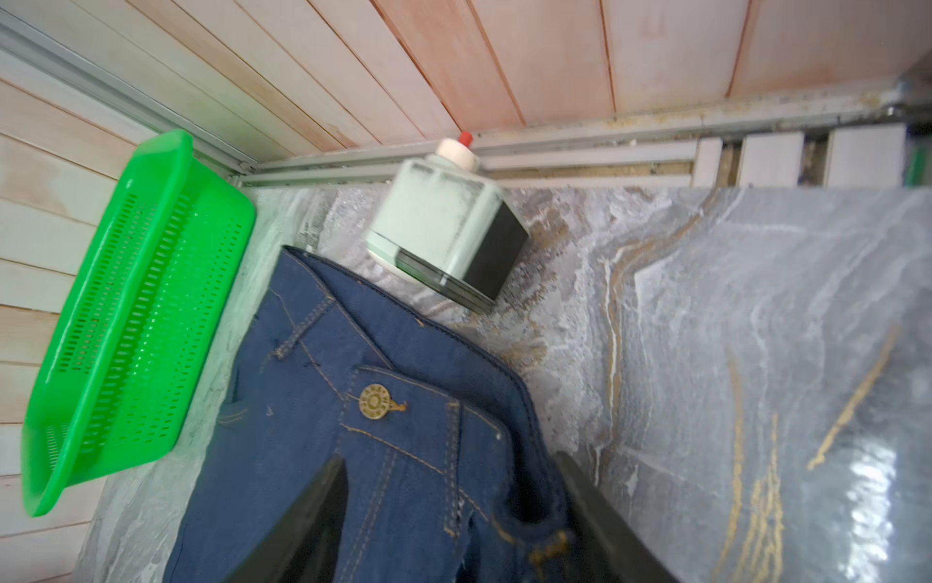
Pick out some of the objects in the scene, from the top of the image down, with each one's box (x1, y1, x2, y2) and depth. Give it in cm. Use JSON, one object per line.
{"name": "green plastic basket", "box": [21, 130, 255, 516], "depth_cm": 30.9}
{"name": "white plastic bottle", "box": [366, 132, 529, 312], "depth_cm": 16.6}

